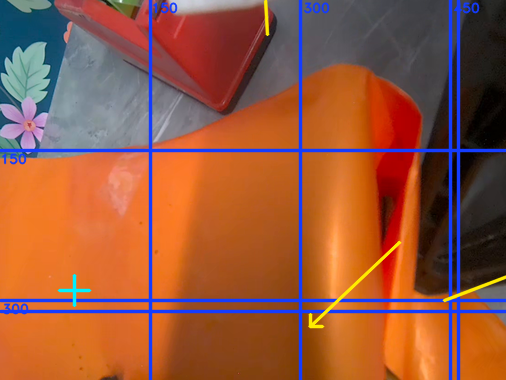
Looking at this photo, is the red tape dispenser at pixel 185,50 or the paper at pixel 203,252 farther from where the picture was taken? the red tape dispenser
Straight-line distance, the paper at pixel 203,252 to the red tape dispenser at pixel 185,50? 4.6 inches
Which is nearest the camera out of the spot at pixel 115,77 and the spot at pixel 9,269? the spot at pixel 9,269
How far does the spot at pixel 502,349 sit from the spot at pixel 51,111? 18.0 inches
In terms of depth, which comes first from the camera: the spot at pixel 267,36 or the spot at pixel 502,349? the spot at pixel 502,349
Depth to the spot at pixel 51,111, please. 15.1 inches
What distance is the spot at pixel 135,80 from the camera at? 11.1 inches
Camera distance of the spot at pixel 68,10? 8.8 inches
